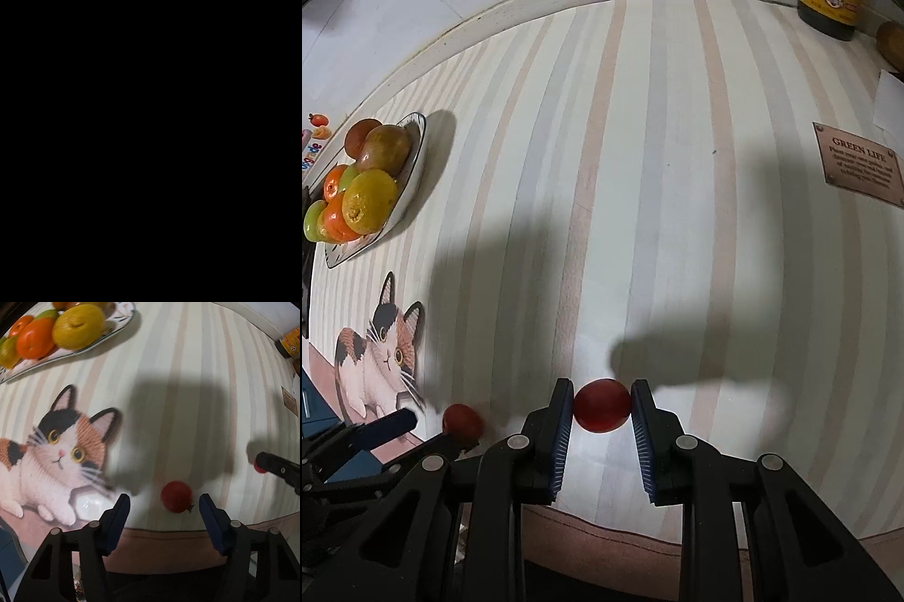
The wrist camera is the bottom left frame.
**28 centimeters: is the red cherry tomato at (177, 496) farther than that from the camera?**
No.

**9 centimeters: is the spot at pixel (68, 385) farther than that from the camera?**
Yes.

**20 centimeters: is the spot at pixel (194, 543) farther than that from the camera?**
No.

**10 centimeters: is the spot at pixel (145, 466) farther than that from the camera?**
Yes.

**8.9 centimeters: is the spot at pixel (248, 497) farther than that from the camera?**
Yes.

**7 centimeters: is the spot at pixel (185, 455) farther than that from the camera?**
Yes.

